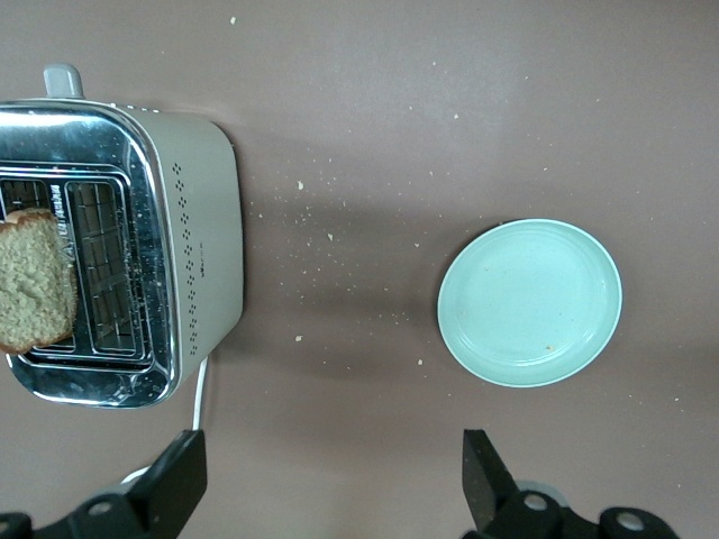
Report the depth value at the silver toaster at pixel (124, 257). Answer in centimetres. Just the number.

32.8

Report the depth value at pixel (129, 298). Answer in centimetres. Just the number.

33.8

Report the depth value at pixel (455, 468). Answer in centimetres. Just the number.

57.5

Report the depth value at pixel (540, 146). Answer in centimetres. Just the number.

45.2

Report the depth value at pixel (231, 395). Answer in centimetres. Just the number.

56.9

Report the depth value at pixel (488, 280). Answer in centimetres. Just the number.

49.1

